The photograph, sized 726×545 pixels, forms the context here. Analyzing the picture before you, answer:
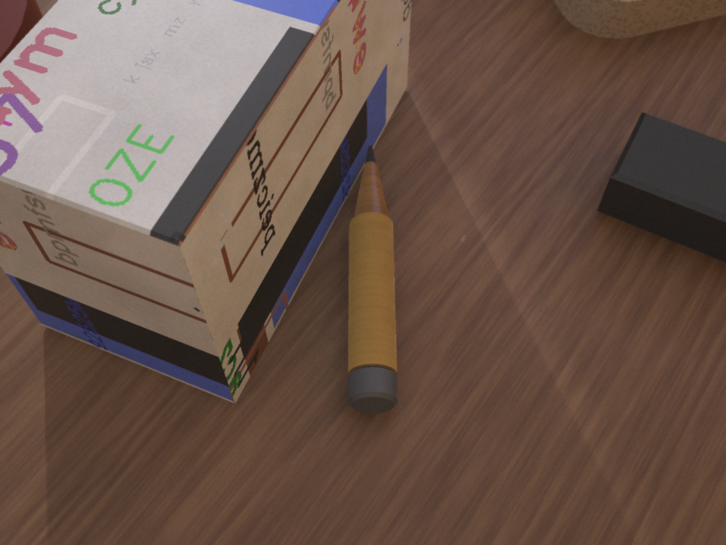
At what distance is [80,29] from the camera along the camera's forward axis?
188mm

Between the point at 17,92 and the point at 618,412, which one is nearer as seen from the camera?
the point at 17,92

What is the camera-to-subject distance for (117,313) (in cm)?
20.1

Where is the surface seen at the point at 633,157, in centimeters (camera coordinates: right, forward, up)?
(8.0, 24.1, 3.4)

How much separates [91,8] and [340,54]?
0.197 feet

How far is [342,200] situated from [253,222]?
68 millimetres

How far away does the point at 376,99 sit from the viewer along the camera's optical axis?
0.252 m

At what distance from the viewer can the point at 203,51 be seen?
184 mm

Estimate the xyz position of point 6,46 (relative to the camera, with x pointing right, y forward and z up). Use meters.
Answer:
(-0.114, 0.261, 0.072)

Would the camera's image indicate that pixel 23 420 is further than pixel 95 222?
Yes

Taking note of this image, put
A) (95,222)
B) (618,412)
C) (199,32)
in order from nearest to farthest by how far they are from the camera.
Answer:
(95,222)
(199,32)
(618,412)

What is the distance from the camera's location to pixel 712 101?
279 millimetres

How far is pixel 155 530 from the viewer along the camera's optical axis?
20.3cm

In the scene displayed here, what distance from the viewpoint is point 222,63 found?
0.596 feet

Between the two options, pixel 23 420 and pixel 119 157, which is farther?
pixel 23 420

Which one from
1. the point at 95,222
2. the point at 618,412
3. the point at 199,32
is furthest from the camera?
the point at 618,412

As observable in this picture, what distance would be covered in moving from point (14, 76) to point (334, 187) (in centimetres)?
9.3

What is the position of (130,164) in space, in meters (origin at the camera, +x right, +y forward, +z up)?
(-0.047, 0.167, 0.022)

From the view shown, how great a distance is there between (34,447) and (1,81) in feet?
0.312

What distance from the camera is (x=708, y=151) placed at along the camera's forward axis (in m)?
0.242

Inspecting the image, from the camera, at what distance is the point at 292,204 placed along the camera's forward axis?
8.27 inches

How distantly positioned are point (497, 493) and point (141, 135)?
0.401 ft

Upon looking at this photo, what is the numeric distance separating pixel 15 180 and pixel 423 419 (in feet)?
0.383
